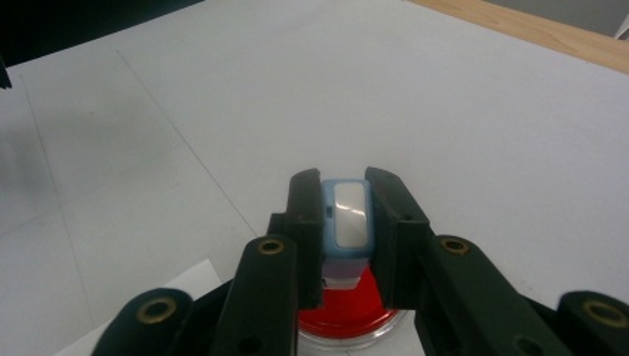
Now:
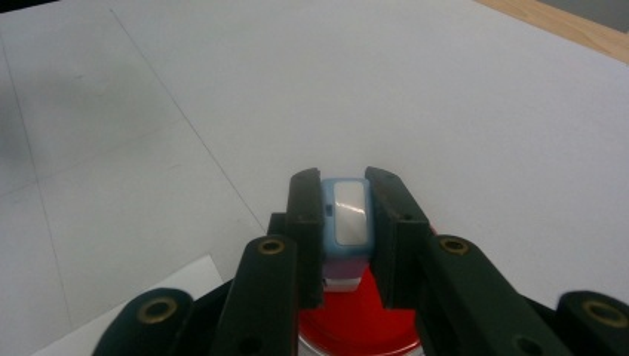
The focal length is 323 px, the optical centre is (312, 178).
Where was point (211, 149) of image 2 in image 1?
[208, 167]
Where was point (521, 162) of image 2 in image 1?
[486, 158]
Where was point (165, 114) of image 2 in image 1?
[167, 140]
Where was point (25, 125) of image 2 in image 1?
[48, 158]
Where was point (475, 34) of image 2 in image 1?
[446, 45]
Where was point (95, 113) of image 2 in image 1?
[107, 143]
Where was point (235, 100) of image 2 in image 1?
[228, 122]
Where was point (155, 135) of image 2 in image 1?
[159, 159]
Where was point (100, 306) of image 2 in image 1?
[116, 308]
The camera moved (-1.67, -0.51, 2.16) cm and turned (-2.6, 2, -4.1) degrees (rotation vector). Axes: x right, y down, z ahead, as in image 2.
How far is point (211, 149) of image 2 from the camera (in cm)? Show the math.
Match in image 1: (208, 167)
Lens distortion: small
With the camera's turn undone = (208, 167) rotated by (2.6, -2, 4.1) degrees = (197, 144)
Disparity in x = 197 - 211 = -14 px
Pixels from centre = 197 - 312 = -115 px
Depth = (focal length * move right - pixels from centre * move ahead) / disparity = (323 * (-1.67) - (-115) * 2.16) / (-14) = (-539.41 - (-248.4)) / (-14) = -291.01 / (-14) = 20.8 cm
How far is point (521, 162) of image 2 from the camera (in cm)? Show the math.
Match in image 1: (486, 158)
Lens distortion: small
With the camera's turn undone = (486, 158) rotated by (2.6, -2, 4.1) degrees = (474, 156)
Disparity in x = 474 - 521 = -47 px
Pixels from centre = 474 - 312 = 162 px
Depth = (focal length * move right - pixels from centre * move ahead) / disparity = (323 * (-1.67) - 162 * 2.16) / (-47) = (-539.41 - 349.92) / (-47) = -889.33 / (-47) = 18.9 cm
